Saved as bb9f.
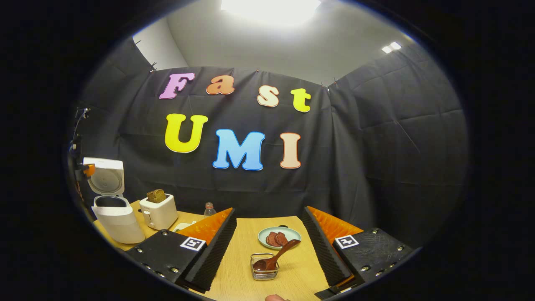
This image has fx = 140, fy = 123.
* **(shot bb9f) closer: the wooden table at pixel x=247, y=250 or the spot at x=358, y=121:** wooden table at pixel x=247, y=250
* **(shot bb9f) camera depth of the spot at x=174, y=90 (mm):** 789
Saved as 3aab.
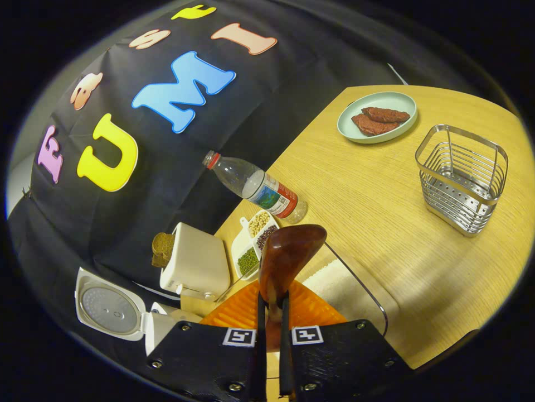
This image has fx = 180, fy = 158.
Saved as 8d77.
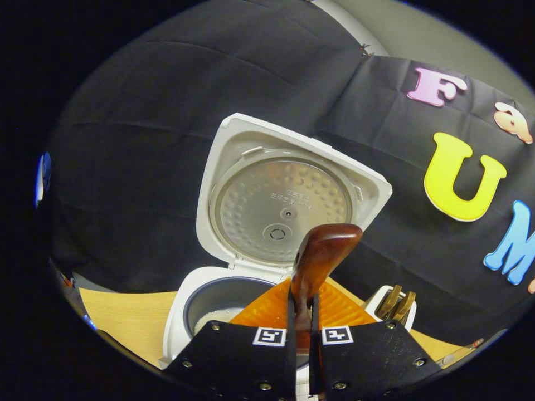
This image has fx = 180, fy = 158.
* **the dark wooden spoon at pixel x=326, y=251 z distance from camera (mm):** 80
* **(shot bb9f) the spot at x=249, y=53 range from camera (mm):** 1777
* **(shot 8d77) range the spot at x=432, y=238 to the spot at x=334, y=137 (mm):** 637
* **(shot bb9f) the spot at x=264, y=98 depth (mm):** 1030
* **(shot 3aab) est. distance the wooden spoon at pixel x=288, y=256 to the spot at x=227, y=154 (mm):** 640
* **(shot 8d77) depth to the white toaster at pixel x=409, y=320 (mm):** 191
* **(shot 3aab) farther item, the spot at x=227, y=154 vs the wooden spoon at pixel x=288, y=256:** spot at x=227, y=154
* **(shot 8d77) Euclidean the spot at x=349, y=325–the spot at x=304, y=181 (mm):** 172
